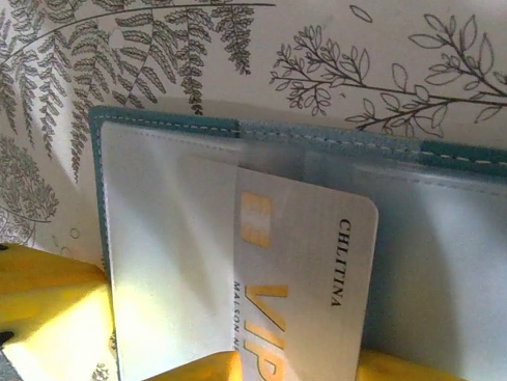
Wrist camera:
Input: After turning the image a quarter turn clockwise, would the credit card located at [308, 278] sit below or above the teal pouch located at [495, 157]?
Output: above
Input: If this camera image were flipped horizontally twice, which side of the credit card located at [308, 278] would the teal pouch located at [495, 157] be on: right or left?
Output: right
